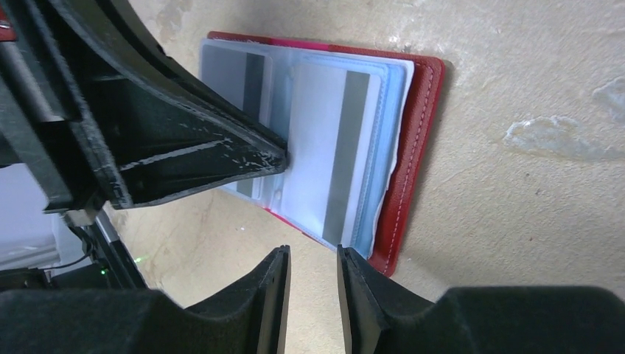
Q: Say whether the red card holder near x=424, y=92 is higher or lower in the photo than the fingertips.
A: higher
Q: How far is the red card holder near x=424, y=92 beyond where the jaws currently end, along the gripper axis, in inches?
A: 1.2 in
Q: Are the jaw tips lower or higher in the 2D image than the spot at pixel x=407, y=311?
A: higher
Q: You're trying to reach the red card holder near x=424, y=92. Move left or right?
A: right
